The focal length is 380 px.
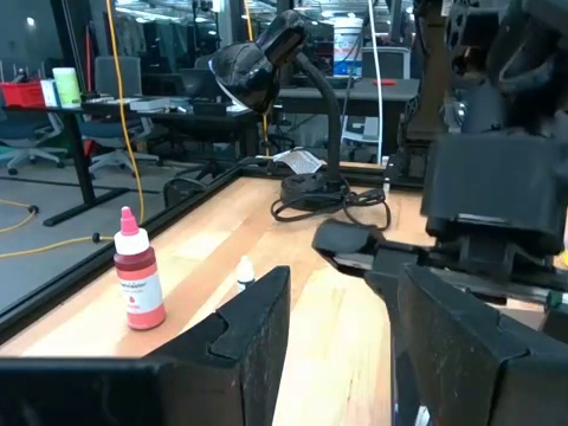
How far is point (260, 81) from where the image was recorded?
0.627 metres

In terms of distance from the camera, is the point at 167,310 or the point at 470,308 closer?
the point at 470,308

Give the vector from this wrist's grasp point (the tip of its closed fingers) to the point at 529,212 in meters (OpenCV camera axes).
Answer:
(0.071, -0.020, 0.024)

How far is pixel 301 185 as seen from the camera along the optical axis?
0.678m

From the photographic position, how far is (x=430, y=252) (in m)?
0.190

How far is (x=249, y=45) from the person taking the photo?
0.622 m

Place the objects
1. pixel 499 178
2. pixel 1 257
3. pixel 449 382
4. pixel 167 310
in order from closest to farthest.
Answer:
pixel 449 382
pixel 499 178
pixel 167 310
pixel 1 257

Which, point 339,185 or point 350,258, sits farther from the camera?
point 339,185

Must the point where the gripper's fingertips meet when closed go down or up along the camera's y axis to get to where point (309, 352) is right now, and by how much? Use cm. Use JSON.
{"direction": "down", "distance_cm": 10.5}

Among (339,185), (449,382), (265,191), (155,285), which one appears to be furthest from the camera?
(265,191)

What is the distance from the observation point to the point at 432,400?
3.17 inches

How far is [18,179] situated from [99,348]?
13.111 feet

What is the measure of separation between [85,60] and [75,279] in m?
3.980

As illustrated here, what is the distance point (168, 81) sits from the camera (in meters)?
3.359

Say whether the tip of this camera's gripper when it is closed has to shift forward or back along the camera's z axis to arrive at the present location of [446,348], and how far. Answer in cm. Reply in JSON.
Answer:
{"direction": "back", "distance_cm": 3.4}

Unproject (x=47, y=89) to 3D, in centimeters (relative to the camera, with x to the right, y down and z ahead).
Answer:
(-136.6, -71.9, 233.1)

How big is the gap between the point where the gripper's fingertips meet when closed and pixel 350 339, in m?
0.271

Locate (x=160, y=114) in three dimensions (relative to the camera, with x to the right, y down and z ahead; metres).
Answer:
(-0.650, -0.524, 2.089)

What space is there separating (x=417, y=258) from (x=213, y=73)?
1.768 feet

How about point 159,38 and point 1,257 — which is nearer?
point 1,257

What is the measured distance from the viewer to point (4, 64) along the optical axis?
8.439 ft

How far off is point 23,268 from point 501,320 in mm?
2559

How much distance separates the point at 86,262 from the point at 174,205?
192 millimetres

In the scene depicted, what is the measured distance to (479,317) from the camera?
0.070 m

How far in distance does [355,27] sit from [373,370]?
135.4 centimetres

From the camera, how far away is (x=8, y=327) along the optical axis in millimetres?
373

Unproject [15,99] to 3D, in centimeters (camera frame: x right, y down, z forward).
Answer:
(-159.9, -67.7, 241.4)
